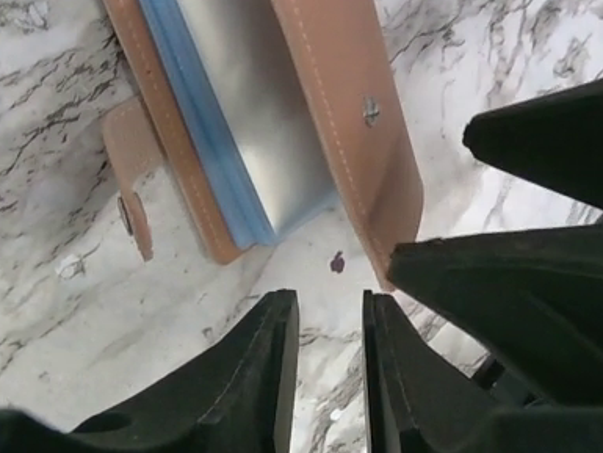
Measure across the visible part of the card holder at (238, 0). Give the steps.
Actual span ≈ 8.9 cm
Edges: (106, 144), (391, 69)
Span in pixels = √((391 − 106)² + (144 − 69)²) = 295 px
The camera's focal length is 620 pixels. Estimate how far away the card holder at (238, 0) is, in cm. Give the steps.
Distance from the camera = focal length × actual span / span in pixels = 620 × 8.9 / 295 = 18.7 cm
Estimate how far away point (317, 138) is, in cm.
20.6
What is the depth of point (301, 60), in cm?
14.9
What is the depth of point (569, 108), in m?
0.180
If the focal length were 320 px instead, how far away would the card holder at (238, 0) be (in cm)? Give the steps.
Distance from the camera = focal length × actual span / span in pixels = 320 × 8.9 / 295 = 9.7 cm
